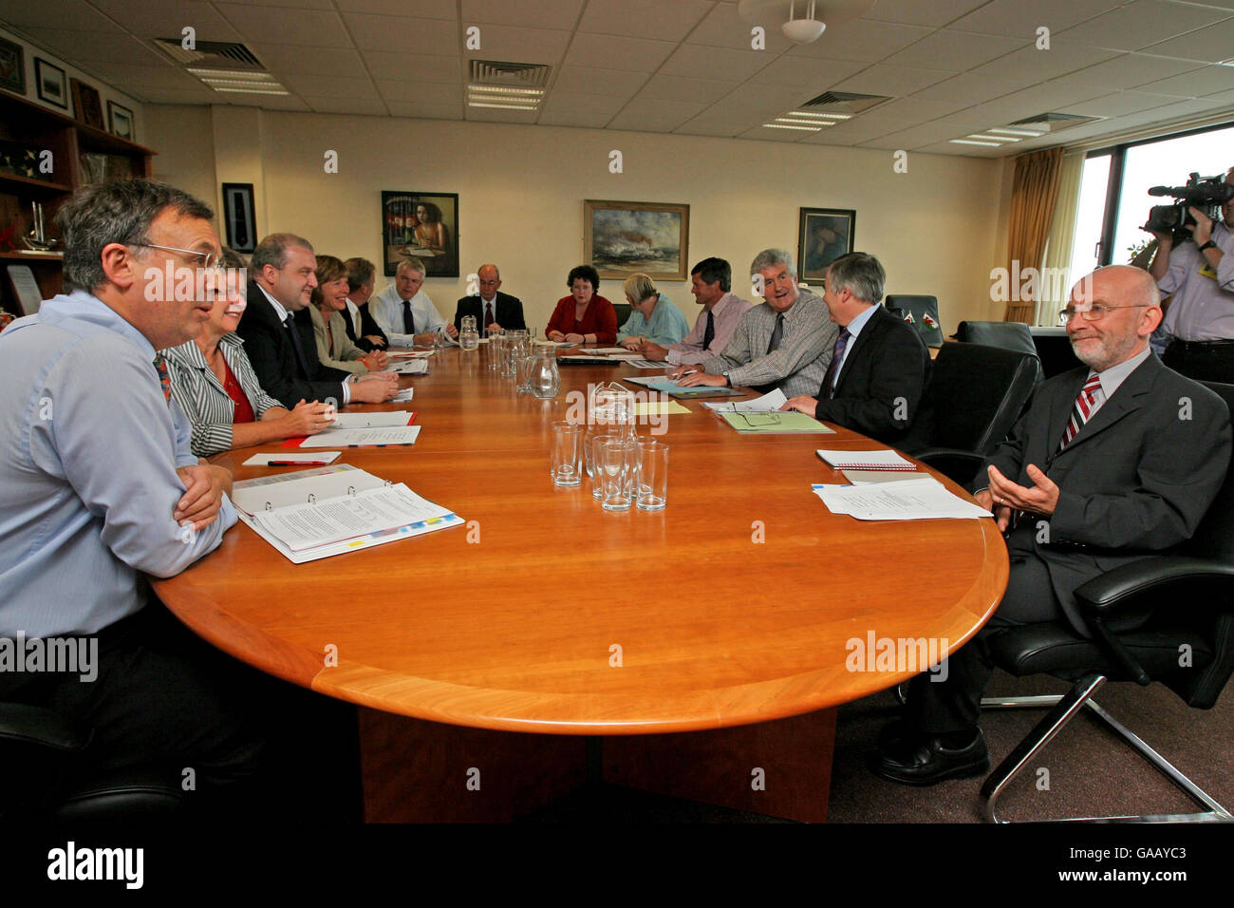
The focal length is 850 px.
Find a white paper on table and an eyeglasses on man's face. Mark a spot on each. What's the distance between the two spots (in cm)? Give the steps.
White paper on table: pixel (348, 518), depth ≈ 137.7 cm
Eyeglasses on man's face: pixel (1093, 312), depth ≈ 178.7 cm
Offset in the image plane ≈ 148.9 cm
Depth offset = 178.7 − 137.7 = 41.0 cm
Total distance = √(offset in the image plane² + depth offset²) = √(148.9² + 41.0²) = 154.4 cm
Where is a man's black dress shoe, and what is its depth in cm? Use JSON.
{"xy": [928, 759], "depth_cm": 176.5}
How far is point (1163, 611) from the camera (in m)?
1.619
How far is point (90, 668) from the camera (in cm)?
123.6
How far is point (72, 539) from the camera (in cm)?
122.9
